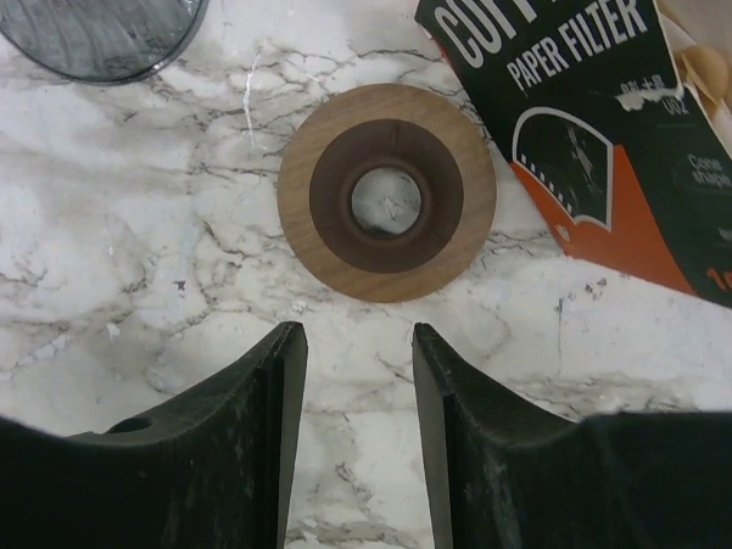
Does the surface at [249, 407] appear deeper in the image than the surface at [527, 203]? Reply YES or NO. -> NO.
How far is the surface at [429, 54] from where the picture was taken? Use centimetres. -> 21.3 centimeters.
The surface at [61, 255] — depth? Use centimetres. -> 24.6 centimeters.
